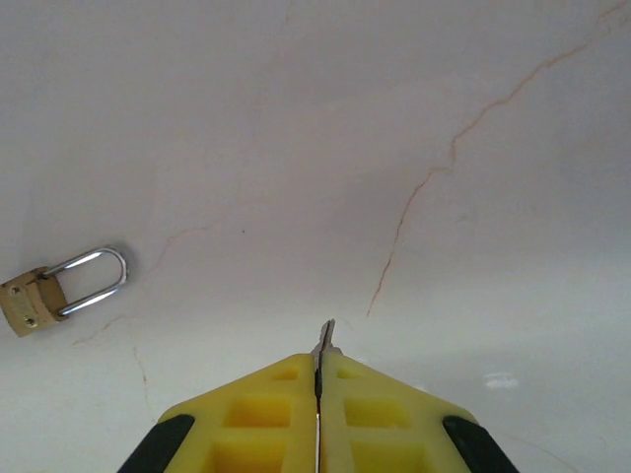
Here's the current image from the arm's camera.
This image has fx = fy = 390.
Prompt: Check whether the camera can see a padlock.
Response: Yes.

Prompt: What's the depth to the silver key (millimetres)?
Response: No silver key in view, so I can't say.

